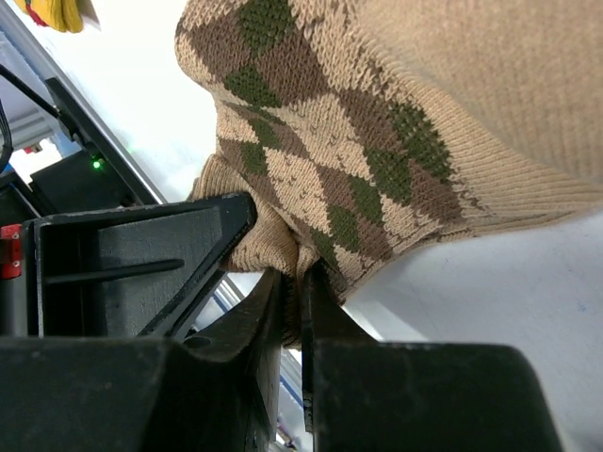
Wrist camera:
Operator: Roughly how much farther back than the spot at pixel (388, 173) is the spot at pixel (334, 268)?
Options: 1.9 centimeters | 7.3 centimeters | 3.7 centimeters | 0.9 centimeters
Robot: 3.7 centimeters
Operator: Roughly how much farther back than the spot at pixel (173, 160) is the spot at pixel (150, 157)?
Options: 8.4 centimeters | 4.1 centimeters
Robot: 4.1 centimeters
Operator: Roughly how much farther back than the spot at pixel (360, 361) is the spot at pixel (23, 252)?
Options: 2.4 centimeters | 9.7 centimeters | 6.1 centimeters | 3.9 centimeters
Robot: 9.7 centimeters
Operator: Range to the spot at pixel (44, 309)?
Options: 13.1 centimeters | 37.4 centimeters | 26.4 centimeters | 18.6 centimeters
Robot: 13.1 centimeters
